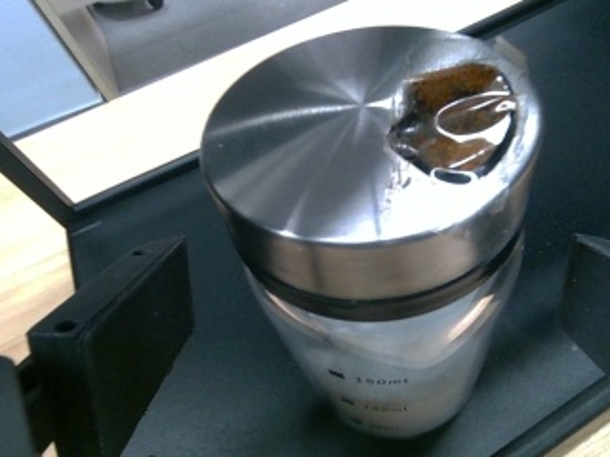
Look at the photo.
depth of the point at x=220, y=372 - 18 cm.
distance between the point at x=204, y=421 and the point at x=551, y=101 - 25 cm.
depth of the point at x=244, y=27 - 184 cm.
lens-to-point at x=204, y=421 distance - 17 cm.
the point at x=551, y=101 z distance from camera - 23 cm.
depth at the point at x=254, y=433 - 17 cm.
Euclidean the point at x=311, y=431–the point at x=254, y=433 - 2 cm.
